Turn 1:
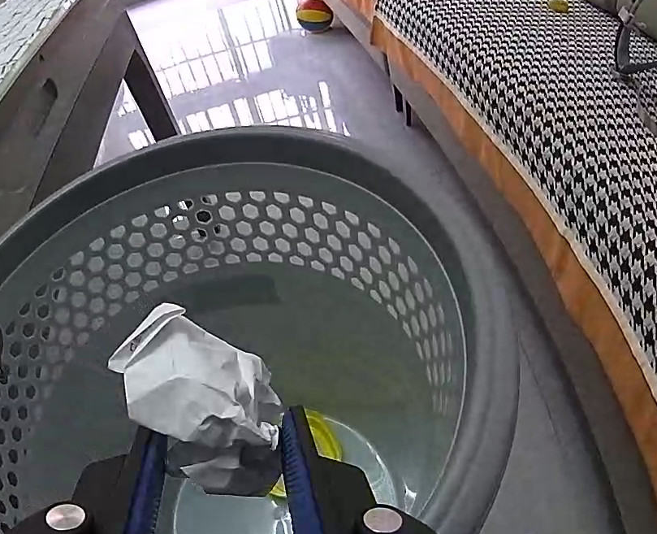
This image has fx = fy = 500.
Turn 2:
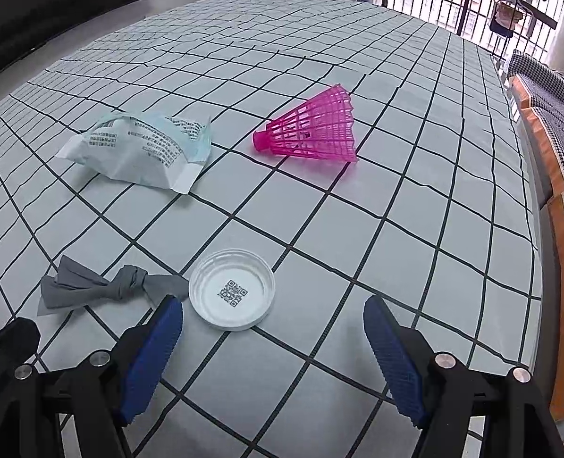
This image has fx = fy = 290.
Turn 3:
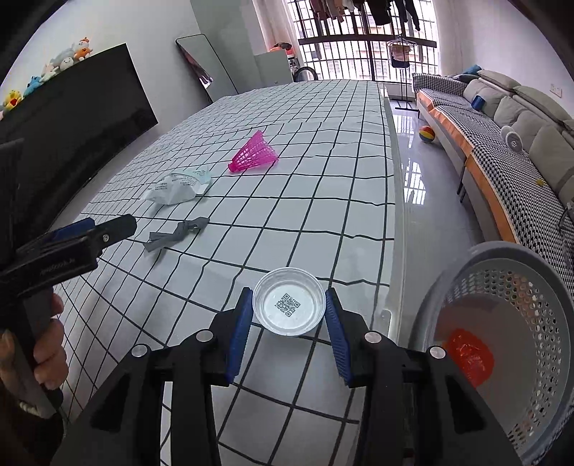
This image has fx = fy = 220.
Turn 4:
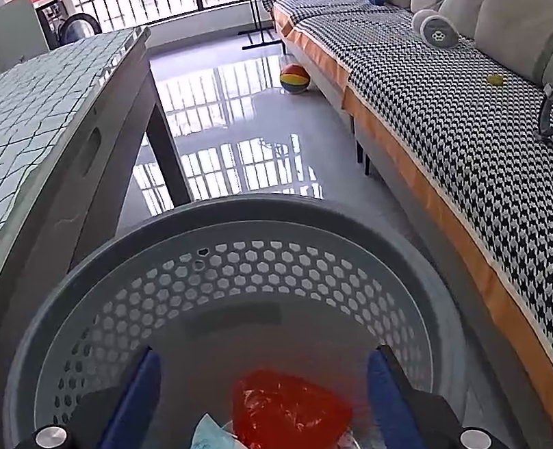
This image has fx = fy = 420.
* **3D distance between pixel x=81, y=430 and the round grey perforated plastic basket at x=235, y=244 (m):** 0.25
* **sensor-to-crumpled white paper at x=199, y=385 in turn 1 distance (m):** 0.10
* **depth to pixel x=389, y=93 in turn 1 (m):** 1.64
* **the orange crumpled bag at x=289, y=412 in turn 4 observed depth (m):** 0.34
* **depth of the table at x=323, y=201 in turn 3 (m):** 0.22
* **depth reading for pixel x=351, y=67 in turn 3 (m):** 2.67
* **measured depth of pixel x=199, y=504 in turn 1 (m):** 0.36
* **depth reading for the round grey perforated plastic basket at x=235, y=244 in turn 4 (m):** 0.32
